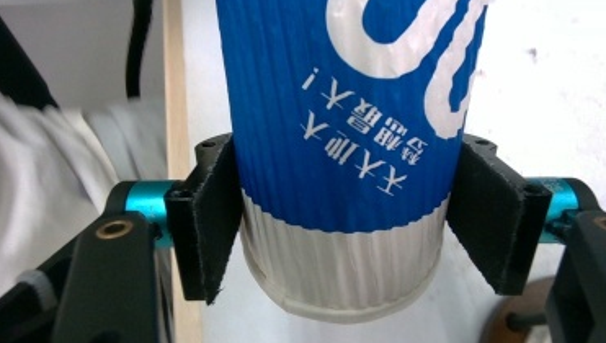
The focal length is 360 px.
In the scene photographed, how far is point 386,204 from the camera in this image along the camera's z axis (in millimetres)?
78

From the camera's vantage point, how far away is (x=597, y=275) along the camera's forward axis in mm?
58

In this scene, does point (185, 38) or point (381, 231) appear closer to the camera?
point (381, 231)

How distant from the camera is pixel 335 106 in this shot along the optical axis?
0.069 m

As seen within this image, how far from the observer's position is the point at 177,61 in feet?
0.849

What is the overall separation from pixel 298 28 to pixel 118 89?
112.0 cm

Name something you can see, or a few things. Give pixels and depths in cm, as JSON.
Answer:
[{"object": "cup", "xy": [352, 105], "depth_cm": 6.8}]

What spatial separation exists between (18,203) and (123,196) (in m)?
0.198

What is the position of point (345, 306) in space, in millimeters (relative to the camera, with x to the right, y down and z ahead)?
(10, 33, 86)

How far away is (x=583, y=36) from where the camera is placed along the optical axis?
0.274 m

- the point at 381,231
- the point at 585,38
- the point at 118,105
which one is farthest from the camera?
the point at 118,105

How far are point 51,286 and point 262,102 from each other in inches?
2.10

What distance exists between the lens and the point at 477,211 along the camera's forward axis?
8.9cm

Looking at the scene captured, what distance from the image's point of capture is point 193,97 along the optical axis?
0.244m

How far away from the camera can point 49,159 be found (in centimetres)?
25.9

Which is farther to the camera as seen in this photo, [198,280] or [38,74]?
[38,74]

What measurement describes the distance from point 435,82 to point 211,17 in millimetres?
252

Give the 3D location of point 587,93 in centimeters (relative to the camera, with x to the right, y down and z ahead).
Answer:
(20.4, -5.6, 24.8)
